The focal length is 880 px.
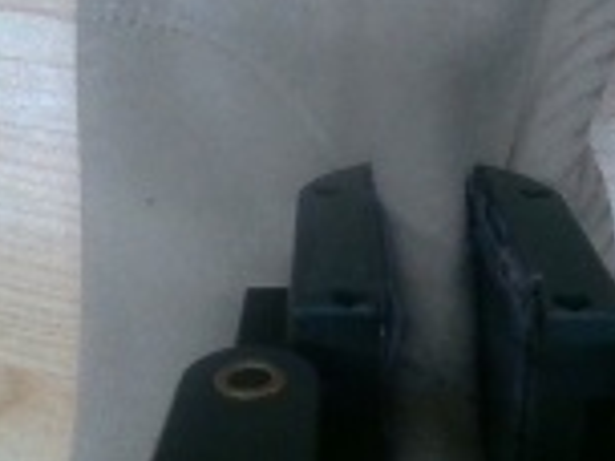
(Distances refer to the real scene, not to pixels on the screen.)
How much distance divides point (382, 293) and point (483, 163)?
28 millimetres

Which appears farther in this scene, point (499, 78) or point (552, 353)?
point (499, 78)

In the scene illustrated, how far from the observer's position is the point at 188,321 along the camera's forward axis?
0.319ft

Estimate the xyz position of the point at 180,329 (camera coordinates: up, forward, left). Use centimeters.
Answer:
(-1.1, 9.7, 1.4)

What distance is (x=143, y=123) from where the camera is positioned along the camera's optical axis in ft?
0.346

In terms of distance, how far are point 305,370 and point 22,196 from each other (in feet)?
0.211

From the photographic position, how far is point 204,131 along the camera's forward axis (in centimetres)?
10.5

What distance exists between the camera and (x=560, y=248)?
0.273 feet

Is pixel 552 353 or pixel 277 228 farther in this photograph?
pixel 277 228

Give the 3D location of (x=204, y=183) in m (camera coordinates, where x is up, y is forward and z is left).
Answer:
(0.005, 0.102, 0.012)

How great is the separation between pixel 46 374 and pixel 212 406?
0.052 metres

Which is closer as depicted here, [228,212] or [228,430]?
[228,430]

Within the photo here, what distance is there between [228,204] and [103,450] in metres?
0.032

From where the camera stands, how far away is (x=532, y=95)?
0.339ft

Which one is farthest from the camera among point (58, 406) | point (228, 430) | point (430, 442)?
point (58, 406)

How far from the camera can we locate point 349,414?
7.8cm

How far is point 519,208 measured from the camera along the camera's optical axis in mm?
91

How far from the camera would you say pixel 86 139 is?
0.115 m

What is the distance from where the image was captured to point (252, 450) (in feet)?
0.212

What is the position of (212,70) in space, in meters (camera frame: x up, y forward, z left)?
(0.020, 0.108, 0.012)

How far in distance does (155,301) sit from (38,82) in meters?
0.046

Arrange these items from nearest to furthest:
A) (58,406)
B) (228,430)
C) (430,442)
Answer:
(228,430) → (430,442) → (58,406)

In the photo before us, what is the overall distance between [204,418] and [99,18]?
2.69 inches
